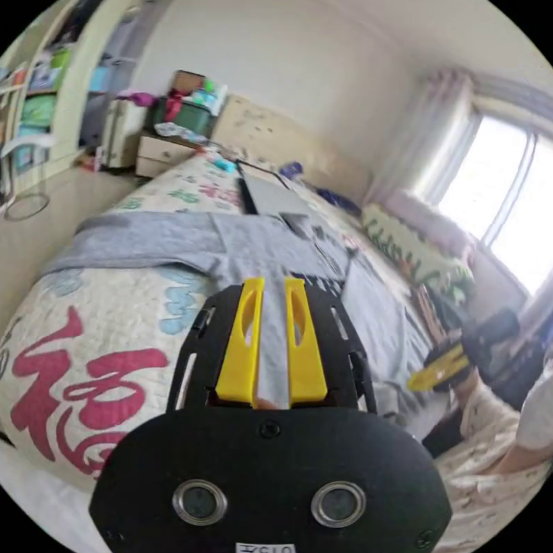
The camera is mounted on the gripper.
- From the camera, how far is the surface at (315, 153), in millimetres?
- 3198 millimetres
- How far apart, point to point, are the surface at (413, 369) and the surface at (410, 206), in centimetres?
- 225.8 centimetres
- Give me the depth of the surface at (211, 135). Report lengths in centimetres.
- 261.0 centimetres
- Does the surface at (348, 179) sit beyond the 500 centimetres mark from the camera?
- no
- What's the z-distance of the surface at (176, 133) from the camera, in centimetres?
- 198.1 centimetres
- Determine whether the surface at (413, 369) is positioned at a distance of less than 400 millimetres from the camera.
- no
